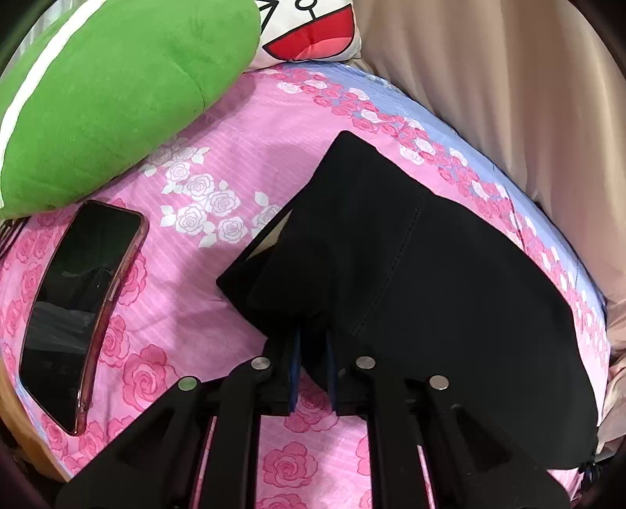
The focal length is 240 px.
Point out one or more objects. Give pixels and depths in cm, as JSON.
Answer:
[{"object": "pink rose-printed cotton bedsheet", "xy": [243, 129], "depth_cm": 22.5}]

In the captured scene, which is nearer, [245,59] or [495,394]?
[495,394]

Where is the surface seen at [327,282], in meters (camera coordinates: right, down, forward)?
(0.009, 0.014, 0.130)

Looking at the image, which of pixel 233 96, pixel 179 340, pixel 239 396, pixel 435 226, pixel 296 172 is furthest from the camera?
pixel 233 96

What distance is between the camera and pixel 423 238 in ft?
0.509

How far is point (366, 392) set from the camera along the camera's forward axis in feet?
0.220

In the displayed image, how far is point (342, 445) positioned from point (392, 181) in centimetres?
18.2

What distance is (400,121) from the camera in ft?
1.093

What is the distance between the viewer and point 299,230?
147mm

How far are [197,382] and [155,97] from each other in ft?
0.602

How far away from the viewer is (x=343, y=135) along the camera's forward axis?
169 mm

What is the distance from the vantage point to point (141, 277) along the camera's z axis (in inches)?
5.21

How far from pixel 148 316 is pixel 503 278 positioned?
28.4 cm

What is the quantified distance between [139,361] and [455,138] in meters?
0.551

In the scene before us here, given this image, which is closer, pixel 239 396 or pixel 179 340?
pixel 239 396

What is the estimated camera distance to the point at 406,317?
0.462 ft

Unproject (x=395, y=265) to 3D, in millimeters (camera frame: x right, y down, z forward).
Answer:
(54, 6, 147)

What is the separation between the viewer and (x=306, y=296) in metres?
0.119
